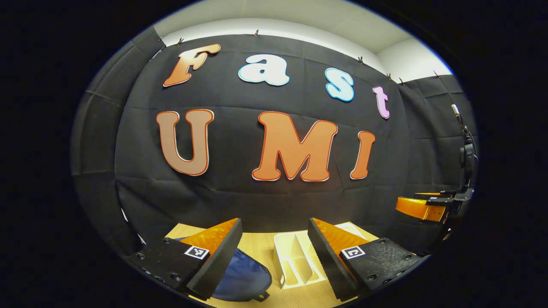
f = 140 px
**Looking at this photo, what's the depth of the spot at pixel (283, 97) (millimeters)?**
515

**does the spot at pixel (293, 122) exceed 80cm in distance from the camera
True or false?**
false

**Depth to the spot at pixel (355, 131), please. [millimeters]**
614

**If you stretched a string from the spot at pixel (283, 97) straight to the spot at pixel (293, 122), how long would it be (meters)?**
0.127

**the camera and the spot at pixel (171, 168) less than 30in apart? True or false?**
true

